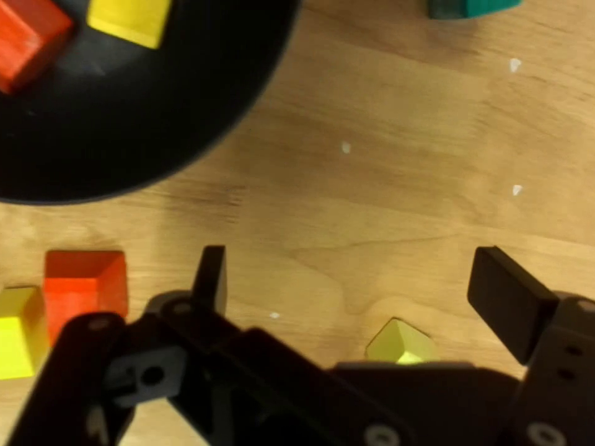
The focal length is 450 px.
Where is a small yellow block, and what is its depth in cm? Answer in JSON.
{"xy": [12, 323], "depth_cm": 21.7}
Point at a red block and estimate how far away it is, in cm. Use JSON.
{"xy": [83, 273], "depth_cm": 21.6}
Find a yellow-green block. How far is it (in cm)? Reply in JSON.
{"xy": [400, 345], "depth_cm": 26.1}
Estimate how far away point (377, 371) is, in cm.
9.5
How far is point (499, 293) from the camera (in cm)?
14.1
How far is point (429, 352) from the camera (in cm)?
27.3
